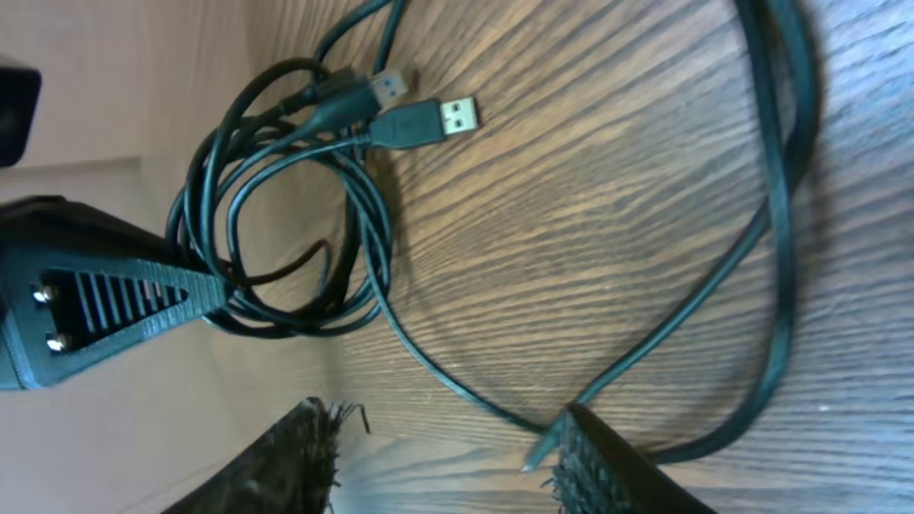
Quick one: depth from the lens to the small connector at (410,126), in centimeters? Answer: 18.7 centimeters
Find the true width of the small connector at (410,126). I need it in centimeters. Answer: 1.7 centimeters
